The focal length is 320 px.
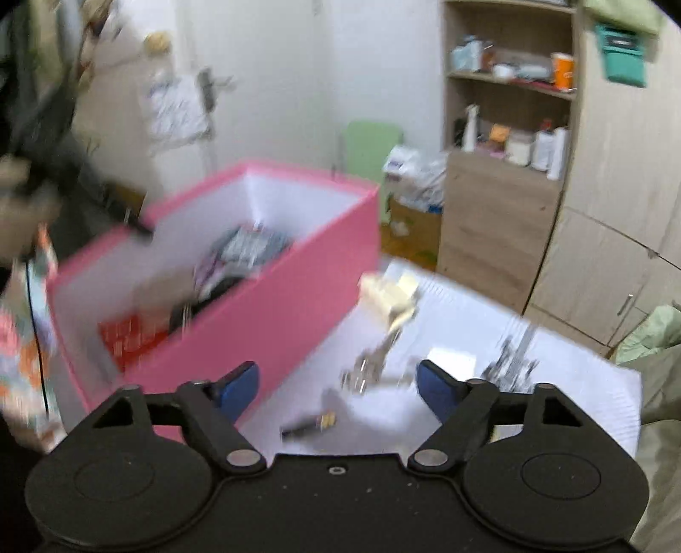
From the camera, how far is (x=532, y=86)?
71.3 centimetres

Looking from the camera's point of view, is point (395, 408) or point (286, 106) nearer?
point (395, 408)

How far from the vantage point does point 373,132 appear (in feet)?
5.26

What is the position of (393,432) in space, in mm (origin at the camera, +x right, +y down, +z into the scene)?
(42, 108, 228)

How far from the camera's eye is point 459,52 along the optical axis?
823 millimetres

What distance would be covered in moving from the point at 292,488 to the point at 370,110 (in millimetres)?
1846

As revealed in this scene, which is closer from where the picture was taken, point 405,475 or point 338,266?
point 405,475

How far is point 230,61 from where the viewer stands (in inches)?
43.58

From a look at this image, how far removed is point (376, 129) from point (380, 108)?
126 mm

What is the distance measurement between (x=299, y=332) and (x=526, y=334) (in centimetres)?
22.6

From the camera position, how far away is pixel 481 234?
1.16 m

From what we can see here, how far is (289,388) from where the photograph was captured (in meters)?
0.26

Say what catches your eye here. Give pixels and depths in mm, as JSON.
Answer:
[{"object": "white mat", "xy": [574, 383], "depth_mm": 234}]

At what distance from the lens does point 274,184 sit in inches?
14.49

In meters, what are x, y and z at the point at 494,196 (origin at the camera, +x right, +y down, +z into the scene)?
(0.571, -0.361, 1.027)

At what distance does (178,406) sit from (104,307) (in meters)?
0.30

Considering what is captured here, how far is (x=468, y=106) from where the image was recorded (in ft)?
3.42

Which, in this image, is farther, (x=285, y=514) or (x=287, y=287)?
(x=287, y=287)
